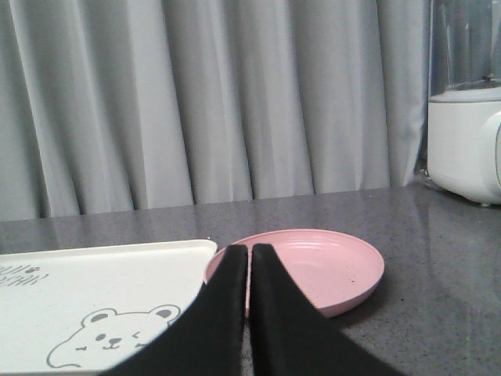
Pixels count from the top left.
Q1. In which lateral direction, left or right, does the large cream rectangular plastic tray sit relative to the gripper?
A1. left

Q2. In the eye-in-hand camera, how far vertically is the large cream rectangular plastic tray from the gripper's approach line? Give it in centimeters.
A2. down 22.4 cm

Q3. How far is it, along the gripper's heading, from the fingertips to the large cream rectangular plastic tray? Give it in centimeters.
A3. 25.5 cm

